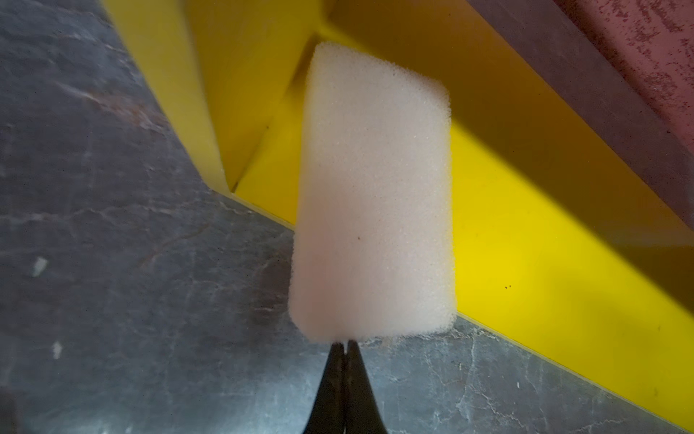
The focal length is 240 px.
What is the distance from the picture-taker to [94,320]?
94 mm

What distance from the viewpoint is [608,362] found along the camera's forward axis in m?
0.193

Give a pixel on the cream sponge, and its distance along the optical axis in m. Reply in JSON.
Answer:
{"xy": [375, 195], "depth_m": 0.104}

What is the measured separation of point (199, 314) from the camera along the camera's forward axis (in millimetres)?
106

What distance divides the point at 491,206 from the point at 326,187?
125mm

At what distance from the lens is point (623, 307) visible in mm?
209

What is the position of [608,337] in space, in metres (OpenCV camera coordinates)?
(0.213, 0.092, 0.196)

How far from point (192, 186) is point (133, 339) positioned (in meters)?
0.062

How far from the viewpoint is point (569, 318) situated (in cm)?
18.1

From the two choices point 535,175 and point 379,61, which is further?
point 535,175

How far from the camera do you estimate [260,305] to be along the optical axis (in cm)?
11.6

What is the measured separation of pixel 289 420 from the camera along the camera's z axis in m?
0.114

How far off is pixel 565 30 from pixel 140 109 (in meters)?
0.385

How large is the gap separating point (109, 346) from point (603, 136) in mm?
426

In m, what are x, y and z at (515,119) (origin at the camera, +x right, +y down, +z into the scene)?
(0.130, -0.068, 0.185)

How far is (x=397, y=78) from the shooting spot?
119 millimetres

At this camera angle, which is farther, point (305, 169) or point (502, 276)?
point (502, 276)

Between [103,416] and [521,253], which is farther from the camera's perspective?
[521,253]

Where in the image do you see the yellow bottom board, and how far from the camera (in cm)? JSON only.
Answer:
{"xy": [526, 225], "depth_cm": 17.4}
